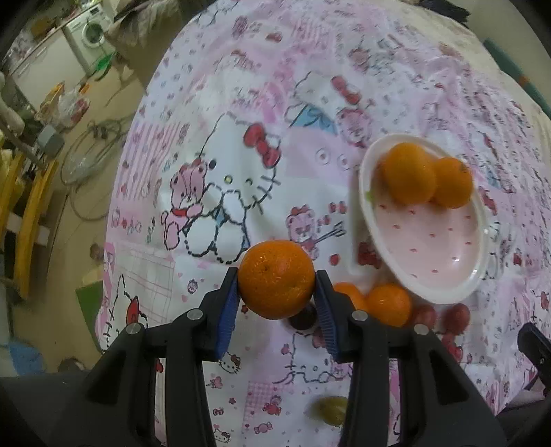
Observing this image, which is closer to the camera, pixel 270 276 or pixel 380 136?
pixel 270 276

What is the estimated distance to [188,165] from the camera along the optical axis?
17.9 cm

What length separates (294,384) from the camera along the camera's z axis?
0.443ft

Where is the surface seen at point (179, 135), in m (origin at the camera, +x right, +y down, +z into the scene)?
(-0.106, -0.097, 0.204)

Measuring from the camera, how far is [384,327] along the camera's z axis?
0.224 feet

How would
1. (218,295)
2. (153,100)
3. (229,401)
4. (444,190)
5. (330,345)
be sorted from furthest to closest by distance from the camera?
(153,100) → (444,190) → (229,401) → (218,295) → (330,345)

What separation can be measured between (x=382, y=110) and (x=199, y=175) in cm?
23.8

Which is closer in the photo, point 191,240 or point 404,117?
point 191,240

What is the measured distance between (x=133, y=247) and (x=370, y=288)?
0.232 m

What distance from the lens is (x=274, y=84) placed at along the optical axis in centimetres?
22.1

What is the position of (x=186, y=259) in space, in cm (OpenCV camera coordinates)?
(-6.9, 2.8, 15.4)

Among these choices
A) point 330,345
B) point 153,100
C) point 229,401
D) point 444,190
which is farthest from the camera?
point 153,100

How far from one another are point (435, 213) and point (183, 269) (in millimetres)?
267

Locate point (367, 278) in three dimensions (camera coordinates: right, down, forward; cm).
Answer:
(8.1, 4.8, 17.1)

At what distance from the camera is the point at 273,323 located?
0.503 feet

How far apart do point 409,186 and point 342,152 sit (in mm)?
75

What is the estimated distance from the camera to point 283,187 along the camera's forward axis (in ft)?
0.597

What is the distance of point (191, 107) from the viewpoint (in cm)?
21.1

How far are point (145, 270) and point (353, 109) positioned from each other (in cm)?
28.9

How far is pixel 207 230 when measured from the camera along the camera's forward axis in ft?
0.543

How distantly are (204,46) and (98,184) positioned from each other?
2.936ft

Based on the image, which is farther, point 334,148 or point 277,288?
point 334,148

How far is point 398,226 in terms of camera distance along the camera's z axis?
19.3cm
